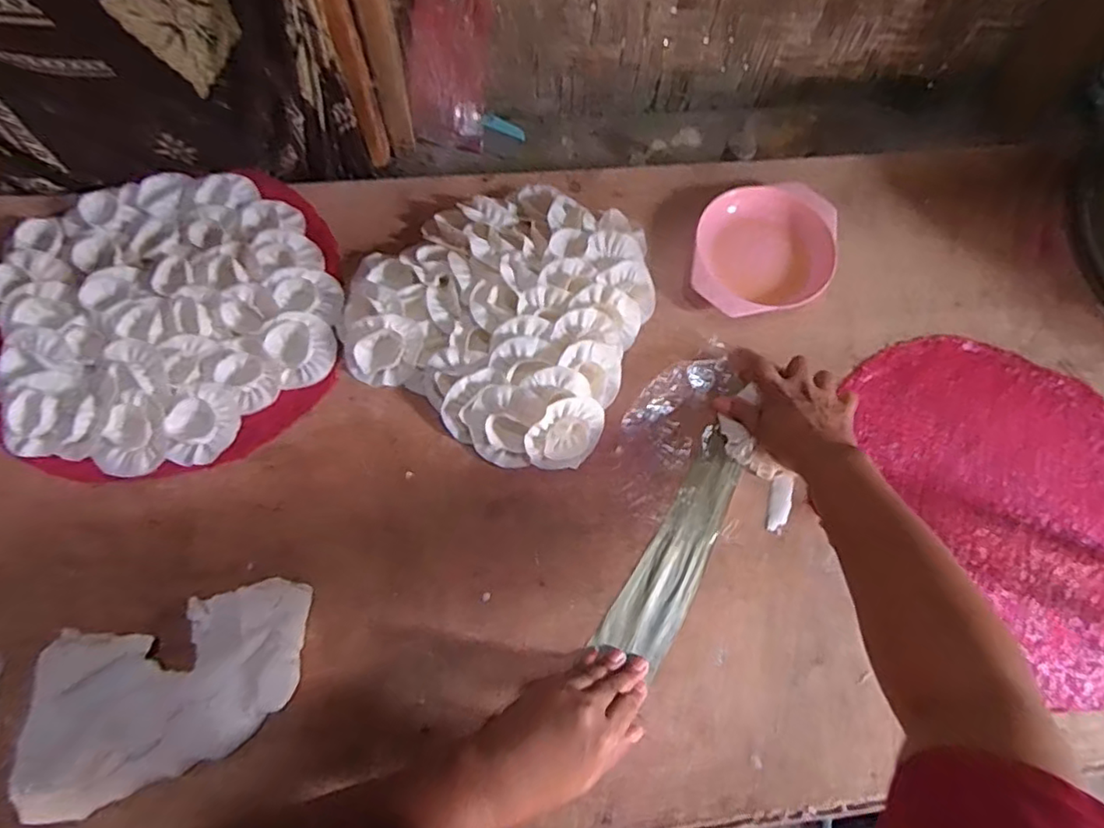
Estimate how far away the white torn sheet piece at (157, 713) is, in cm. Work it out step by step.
Edges: (20, 822), (312, 590)
Real size ≈ 26.9 cm
Size in the image = √((312 − 20)² + (822 − 590)²) = 373 px
Focal length ≈ 620 px
Depth = focal length × real size / size in the image = 620 × 26.9 / 373 = 44.7 cm
